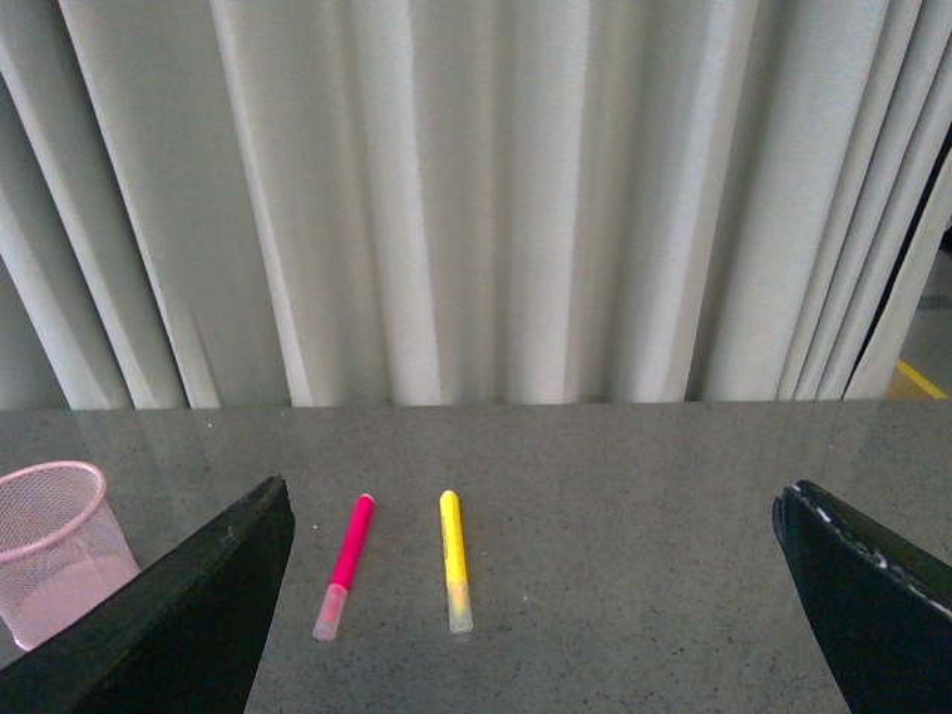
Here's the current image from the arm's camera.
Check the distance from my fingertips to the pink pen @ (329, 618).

36.5 centimetres.

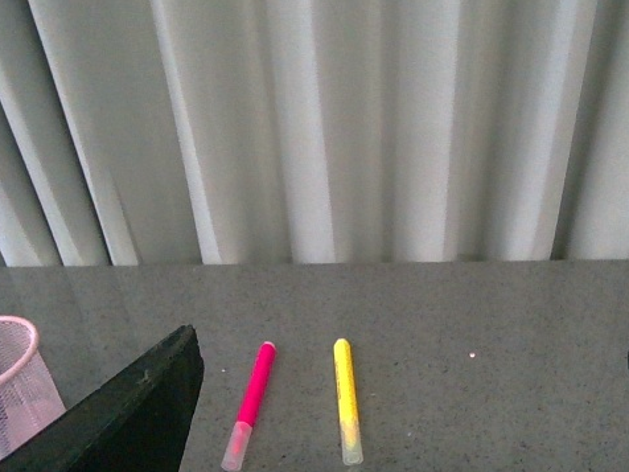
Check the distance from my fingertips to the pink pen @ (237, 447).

36.5 centimetres.

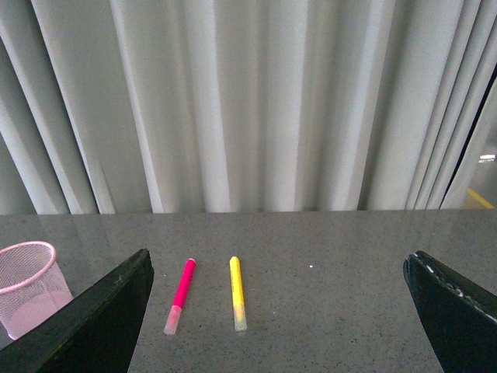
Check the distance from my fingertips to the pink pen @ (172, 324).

36.4 centimetres.

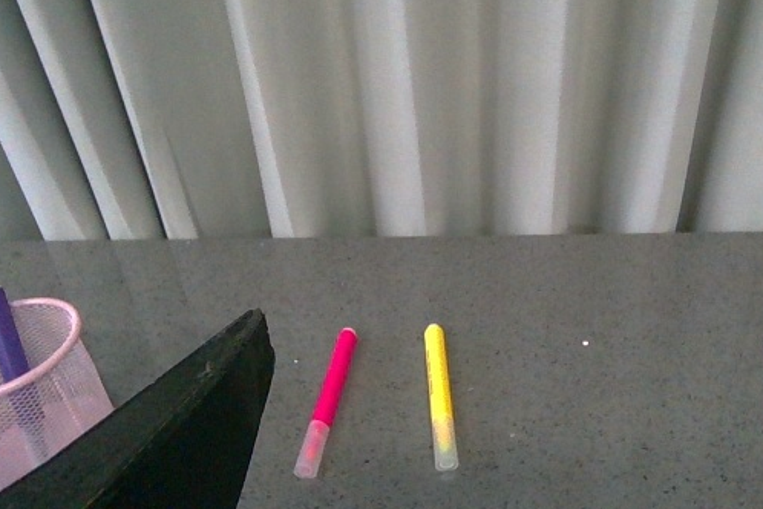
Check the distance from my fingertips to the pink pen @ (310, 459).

36.1 centimetres.

